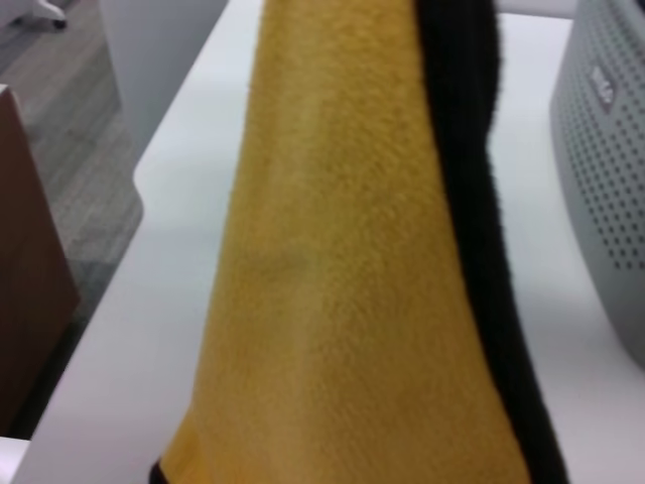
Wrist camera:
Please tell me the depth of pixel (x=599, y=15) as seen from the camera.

42.1cm.

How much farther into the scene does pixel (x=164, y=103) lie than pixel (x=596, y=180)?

46.7cm.

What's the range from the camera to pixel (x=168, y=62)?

83.1cm.

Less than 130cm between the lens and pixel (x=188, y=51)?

Yes.

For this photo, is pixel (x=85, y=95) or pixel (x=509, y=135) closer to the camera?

Pixel (x=509, y=135).

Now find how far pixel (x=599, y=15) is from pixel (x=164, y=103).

62.1cm.

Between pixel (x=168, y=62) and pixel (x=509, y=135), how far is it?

49.2cm.

